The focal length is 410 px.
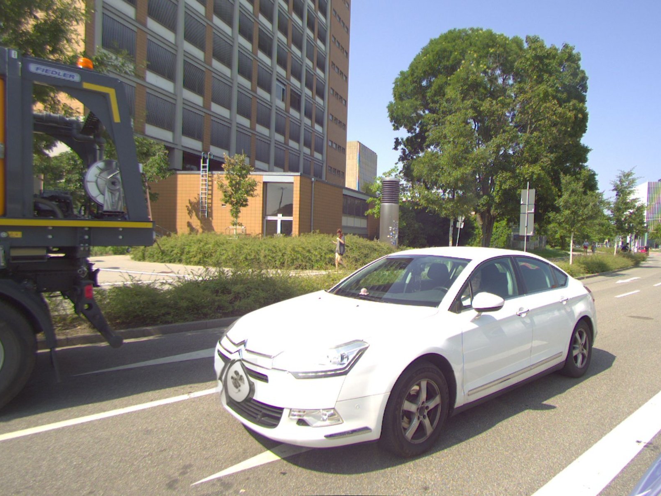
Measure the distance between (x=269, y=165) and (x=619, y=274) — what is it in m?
33.4

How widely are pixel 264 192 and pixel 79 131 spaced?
21.0 metres

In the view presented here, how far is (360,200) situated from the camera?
113 feet

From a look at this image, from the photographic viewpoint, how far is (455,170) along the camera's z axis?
12236 millimetres

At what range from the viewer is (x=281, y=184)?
27.8 m

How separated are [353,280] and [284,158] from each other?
44.3 metres

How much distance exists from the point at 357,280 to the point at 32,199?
14.1 feet

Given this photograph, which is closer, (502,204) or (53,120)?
(53,120)

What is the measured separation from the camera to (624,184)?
2870cm

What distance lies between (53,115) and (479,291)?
216 inches

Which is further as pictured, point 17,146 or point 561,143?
point 561,143

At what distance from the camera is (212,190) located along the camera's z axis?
88.7 ft

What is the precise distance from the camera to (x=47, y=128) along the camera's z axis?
5599 millimetres

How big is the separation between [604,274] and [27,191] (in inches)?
930

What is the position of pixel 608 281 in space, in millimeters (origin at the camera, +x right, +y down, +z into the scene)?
(11992, 1377, 17125)

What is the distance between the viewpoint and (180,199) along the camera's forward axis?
2770 cm

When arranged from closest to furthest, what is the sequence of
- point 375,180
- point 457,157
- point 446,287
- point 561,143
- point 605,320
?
1. point 446,287
2. point 605,320
3. point 457,157
4. point 375,180
5. point 561,143

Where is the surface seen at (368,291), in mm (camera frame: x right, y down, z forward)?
(448, 490, 4812)

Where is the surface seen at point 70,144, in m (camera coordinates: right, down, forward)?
(-3.56, -1.36, 5.78)

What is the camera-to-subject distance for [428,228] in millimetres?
42587

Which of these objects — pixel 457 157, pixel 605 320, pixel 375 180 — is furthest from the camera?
pixel 375 180

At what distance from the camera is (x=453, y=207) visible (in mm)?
13039

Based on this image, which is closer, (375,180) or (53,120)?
(53,120)
